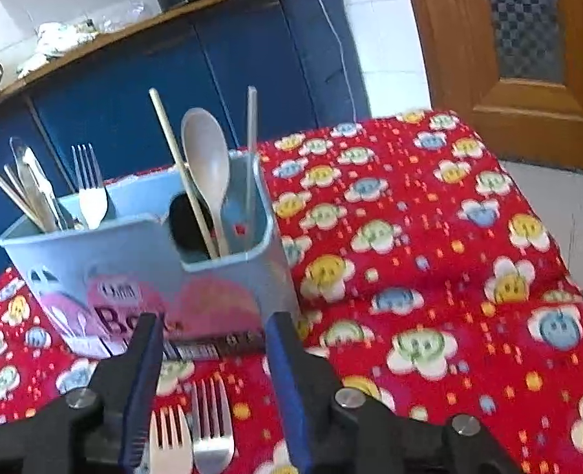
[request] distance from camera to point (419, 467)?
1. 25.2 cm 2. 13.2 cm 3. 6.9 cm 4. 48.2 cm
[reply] 3
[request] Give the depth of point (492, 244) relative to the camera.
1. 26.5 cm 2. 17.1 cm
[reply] 1
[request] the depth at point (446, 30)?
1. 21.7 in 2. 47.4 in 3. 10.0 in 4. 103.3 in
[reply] 2
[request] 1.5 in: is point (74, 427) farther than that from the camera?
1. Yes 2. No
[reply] 1
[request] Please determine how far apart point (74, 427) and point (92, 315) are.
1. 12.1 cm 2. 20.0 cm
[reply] 2
